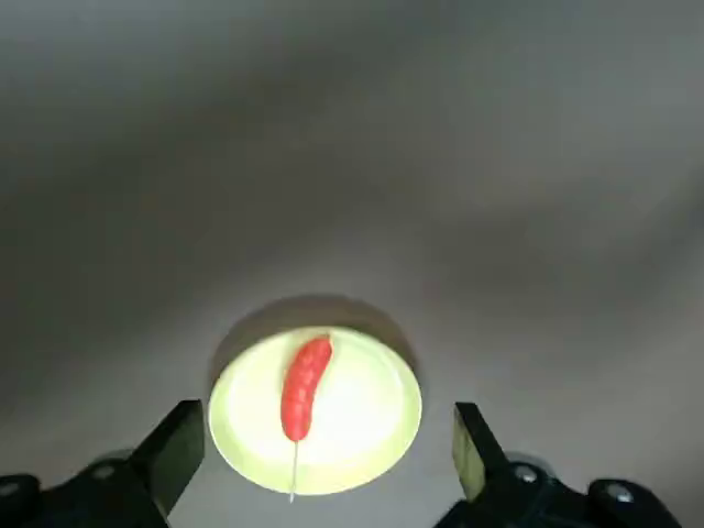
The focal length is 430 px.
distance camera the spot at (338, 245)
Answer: ~33.3 centimeters
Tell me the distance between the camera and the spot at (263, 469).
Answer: ~41.3 centimeters
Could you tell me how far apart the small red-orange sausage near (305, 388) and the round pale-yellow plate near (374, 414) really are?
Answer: ~8.0 centimeters
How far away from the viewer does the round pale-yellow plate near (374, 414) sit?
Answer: ~40.8 centimeters
